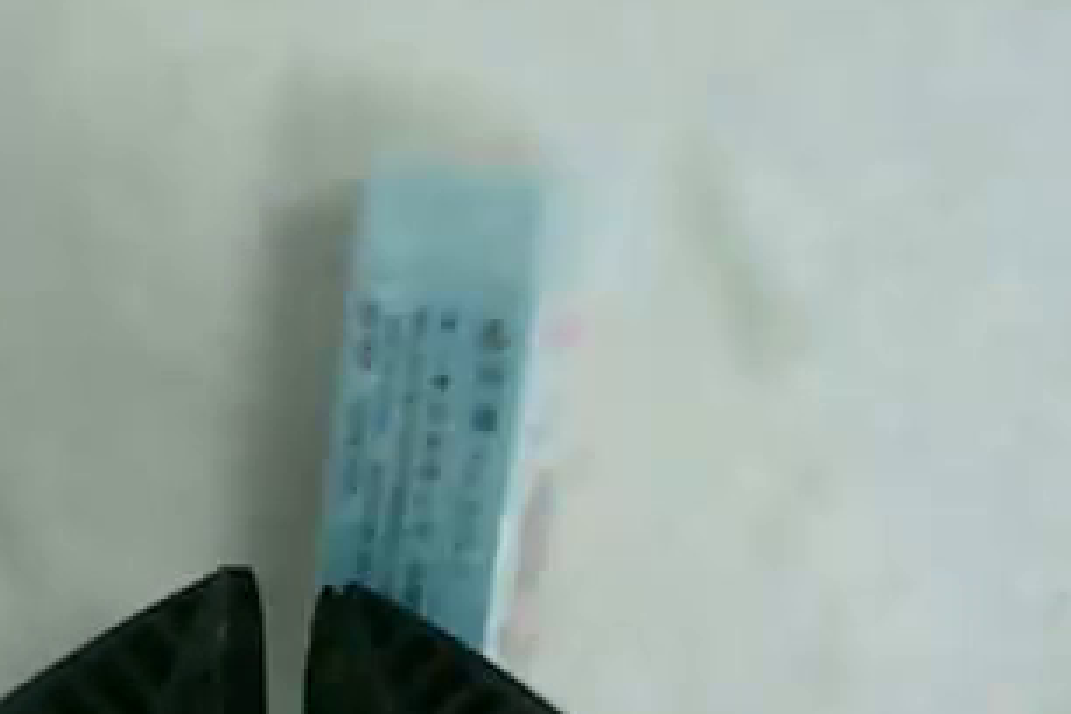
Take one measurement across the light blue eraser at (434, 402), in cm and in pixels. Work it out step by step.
Real span ≈ 1.6 cm
Edges: (336, 390), (524, 413)
Apparent span = √((524 − 336)² + (413 − 390)²) = 189 px
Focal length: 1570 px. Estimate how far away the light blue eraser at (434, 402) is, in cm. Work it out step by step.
Distance = focal length × real span / apparent span = 1570 × 1.6 / 189 = 13.3 cm
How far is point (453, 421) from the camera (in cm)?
13.5
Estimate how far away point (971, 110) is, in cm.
14.1
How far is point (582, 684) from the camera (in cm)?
14.9
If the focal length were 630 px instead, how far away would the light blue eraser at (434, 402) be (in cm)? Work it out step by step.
Distance = focal length × real span / apparent span = 630 × 1.6 / 189 = 5.3 cm
